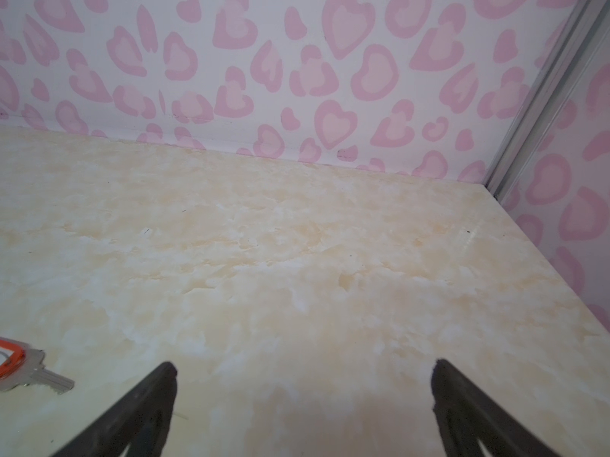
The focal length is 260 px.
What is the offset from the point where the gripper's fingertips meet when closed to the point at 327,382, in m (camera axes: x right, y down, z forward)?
(0.018, 0.052, 0.088)

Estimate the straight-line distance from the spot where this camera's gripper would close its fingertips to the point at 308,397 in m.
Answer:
0.10

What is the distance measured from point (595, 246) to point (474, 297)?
0.644 ft

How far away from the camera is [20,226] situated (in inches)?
10.70

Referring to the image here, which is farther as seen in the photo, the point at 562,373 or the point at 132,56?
the point at 132,56

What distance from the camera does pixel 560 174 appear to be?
0.36 meters

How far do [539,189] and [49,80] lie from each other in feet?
2.71

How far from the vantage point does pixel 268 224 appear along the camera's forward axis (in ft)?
1.02

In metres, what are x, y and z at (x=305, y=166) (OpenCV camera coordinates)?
(0.000, -0.099, 0.437)

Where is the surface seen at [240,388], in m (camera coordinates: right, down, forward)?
(-0.044, 0.103, 0.175)

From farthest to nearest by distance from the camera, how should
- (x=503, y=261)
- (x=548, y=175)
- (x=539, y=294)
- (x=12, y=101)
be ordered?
(x=12, y=101)
(x=548, y=175)
(x=503, y=261)
(x=539, y=294)

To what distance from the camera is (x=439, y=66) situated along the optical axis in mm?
380

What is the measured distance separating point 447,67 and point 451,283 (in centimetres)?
30.4

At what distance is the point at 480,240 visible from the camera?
0.32m

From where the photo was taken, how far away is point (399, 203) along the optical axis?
0.37 meters

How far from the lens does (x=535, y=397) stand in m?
0.19

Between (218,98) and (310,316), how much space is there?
1.259 feet

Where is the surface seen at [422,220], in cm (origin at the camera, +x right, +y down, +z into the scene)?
(15.7, -0.9, 34.4)

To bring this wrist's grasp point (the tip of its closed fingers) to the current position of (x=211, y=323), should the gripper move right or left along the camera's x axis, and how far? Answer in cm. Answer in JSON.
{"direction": "left", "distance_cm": 7.5}

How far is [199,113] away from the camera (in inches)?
17.83

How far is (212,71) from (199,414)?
17.21 inches

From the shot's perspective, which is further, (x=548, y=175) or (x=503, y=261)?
(x=548, y=175)

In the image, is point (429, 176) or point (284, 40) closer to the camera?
point (284, 40)

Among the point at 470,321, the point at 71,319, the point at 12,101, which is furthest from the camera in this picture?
the point at 12,101

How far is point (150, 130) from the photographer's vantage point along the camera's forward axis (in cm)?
47.8

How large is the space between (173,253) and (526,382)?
322 mm

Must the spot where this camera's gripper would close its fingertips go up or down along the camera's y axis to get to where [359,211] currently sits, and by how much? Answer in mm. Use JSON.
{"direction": "up", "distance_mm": 71}
